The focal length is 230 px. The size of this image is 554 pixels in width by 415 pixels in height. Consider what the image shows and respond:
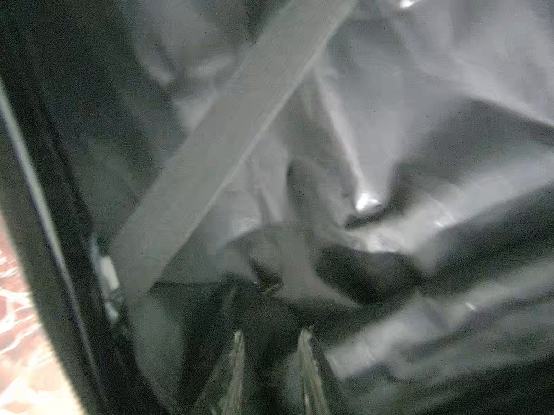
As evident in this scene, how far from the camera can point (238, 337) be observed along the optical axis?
87 millimetres

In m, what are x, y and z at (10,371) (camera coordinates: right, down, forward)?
(-0.215, 0.124, 0.180)

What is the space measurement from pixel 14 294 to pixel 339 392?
0.258 metres

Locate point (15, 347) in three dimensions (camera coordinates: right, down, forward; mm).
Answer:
(-211, 105, 181)

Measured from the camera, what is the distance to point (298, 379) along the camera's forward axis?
0.423 ft

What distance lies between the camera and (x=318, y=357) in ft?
0.250

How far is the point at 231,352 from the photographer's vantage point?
78mm

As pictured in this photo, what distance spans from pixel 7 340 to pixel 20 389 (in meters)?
0.038

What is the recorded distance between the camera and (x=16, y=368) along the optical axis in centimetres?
18.0

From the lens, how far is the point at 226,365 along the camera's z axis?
0.238 ft

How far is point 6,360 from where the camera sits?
0.181m

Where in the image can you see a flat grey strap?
[226, 144]

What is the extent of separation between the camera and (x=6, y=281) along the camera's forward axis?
181mm
